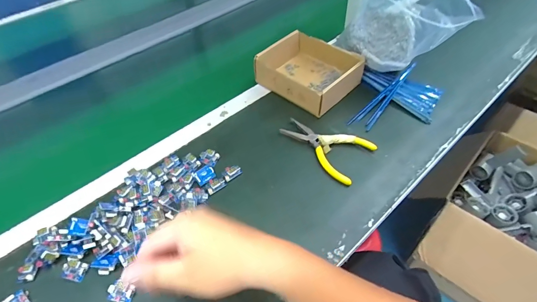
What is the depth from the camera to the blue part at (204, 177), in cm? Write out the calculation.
Opposite edges: (196, 180), (213, 169)
True span across the view ≈ 3.2 cm
Span in the image = √((213 − 196)² + (180 − 169)²) = 20 px
Focal length ≈ 320 px
Depth = focal length × true span ÷ span in the image = 320 × 3.2 ÷ 20 = 51.2 cm
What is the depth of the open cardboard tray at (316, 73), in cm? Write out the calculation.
Opposite edges: (268, 47), (348, 93)
True span across the view ≈ 17.6 cm
Span in the image = √((348 − 268)² + (93 − 47)²) = 92 px
Depth = focal length × true span ÷ span in the image = 320 × 17.6 ÷ 92 = 61.2 cm
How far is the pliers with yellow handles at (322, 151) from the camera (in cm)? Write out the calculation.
Opposite edges: (279, 130), (351, 183)
True span across the view ≈ 14.4 cm
Span in the image = √((351 − 279)² + (183 − 130)²) = 89 px
Depth = focal length × true span ÷ span in the image = 320 × 14.4 ÷ 89 = 51.8 cm
